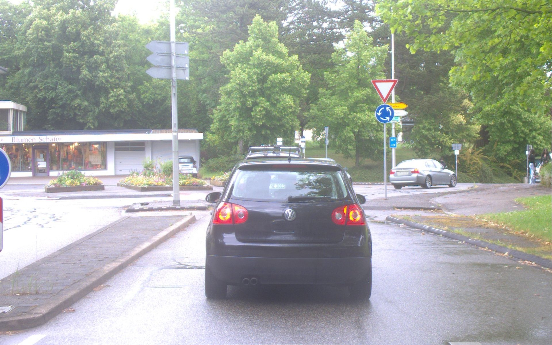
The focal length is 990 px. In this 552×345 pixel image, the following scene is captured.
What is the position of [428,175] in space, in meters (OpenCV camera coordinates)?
(7.11, 0.29, 45.45)

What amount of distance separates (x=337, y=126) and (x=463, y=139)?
1027 centimetres

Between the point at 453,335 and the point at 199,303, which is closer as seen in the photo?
the point at 453,335

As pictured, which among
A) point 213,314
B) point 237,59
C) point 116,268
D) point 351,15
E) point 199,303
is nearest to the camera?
point 213,314

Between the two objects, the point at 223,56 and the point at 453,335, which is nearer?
the point at 453,335

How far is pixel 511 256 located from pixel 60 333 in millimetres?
8841

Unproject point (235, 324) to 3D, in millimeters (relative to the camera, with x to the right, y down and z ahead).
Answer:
(-349, 1409, 8992)

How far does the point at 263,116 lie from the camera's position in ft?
211

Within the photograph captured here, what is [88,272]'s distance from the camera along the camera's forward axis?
11832 millimetres

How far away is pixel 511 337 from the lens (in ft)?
27.7

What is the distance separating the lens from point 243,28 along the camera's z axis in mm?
71254

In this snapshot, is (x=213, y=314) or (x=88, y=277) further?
(x=88, y=277)

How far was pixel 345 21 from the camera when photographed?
7654cm

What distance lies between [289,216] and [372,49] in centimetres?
6225

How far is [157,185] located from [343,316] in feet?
105

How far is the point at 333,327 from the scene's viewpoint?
8920 millimetres

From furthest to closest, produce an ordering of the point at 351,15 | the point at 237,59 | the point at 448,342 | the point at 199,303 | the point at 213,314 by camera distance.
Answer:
the point at 351,15
the point at 237,59
the point at 199,303
the point at 213,314
the point at 448,342

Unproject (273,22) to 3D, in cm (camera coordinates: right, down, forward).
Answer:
(-3, -984, 6644)

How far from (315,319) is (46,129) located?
72.9 meters

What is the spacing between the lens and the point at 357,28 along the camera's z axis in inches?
2982

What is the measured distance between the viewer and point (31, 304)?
9.30 meters

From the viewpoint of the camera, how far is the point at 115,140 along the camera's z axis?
72298 millimetres

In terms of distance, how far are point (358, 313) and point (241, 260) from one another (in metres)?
1.25
